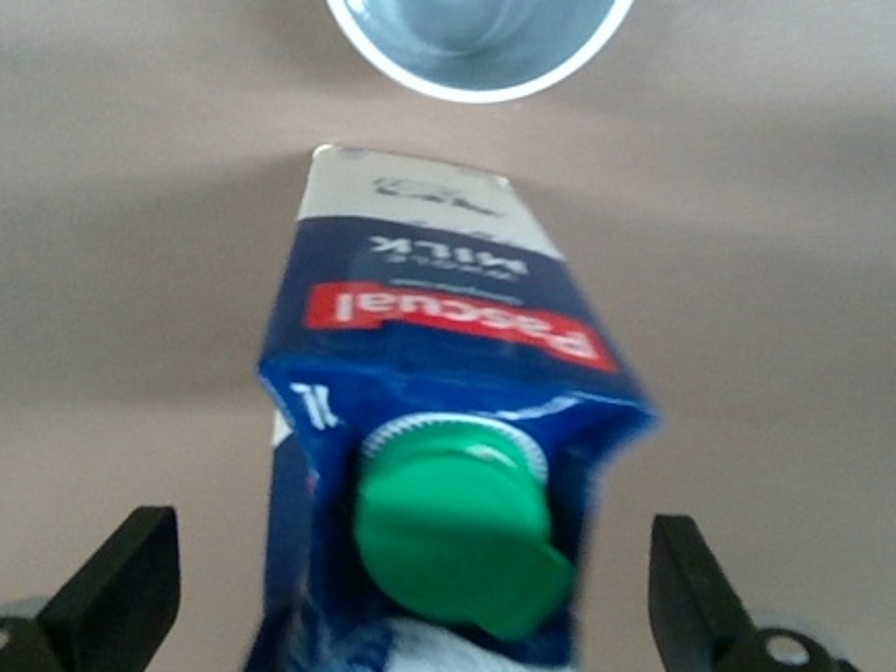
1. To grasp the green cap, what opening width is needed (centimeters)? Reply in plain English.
Side to side, the width of the green cap is about 3.2 cm.
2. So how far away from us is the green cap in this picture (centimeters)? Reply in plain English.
Relative to the camera, the green cap sits at a depth of 13.2 cm.
